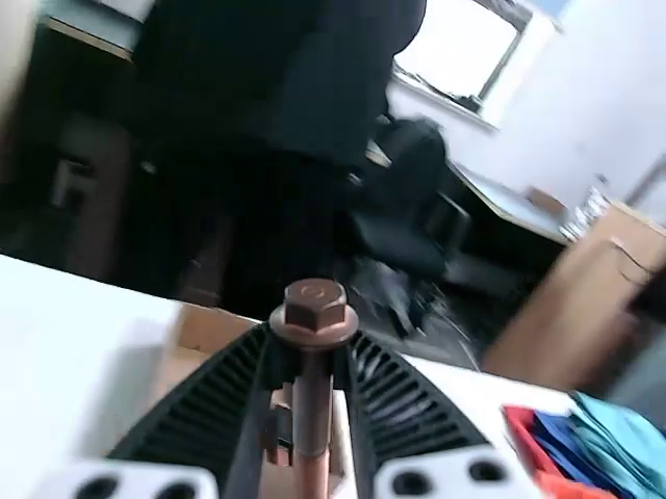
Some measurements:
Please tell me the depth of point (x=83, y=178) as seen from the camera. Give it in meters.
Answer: 1.52
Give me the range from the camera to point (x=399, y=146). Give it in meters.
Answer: 1.81
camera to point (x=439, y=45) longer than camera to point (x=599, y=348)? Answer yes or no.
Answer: Yes
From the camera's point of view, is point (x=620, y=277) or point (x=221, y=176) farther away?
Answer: point (x=620, y=277)
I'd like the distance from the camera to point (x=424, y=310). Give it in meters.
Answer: 1.90
